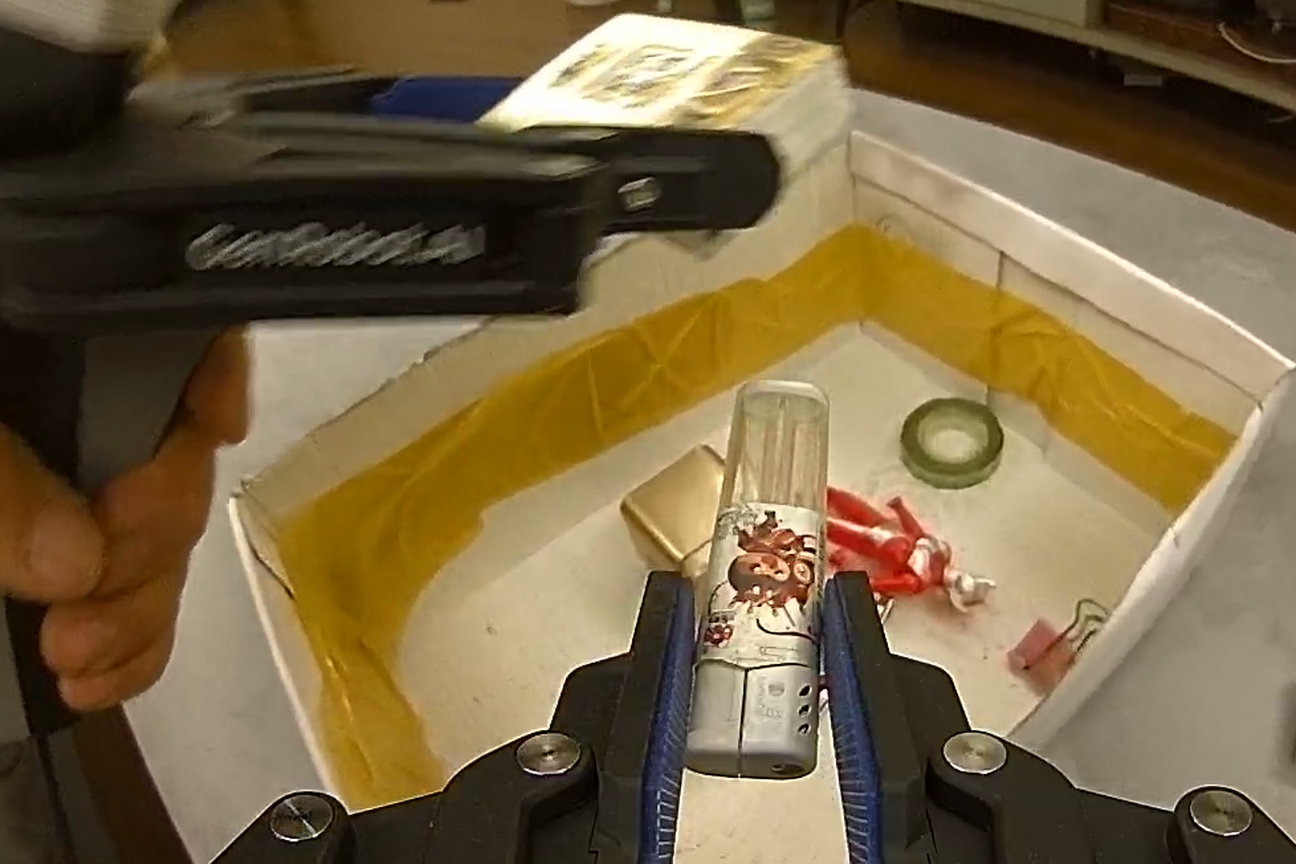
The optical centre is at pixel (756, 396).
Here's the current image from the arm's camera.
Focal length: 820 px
quick one: x, y, z of the green tape roll from the camera in centimetres? axes x forward, y right, z up.

(37.6, 9.7, -2.5)

